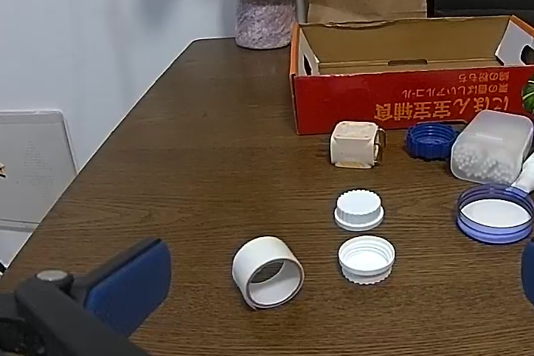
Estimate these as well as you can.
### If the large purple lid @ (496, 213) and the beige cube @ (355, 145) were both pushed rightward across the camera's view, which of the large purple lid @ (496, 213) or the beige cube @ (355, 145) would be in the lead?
the large purple lid

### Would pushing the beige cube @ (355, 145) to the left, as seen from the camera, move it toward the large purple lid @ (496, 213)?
no

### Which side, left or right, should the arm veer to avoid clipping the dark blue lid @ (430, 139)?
left

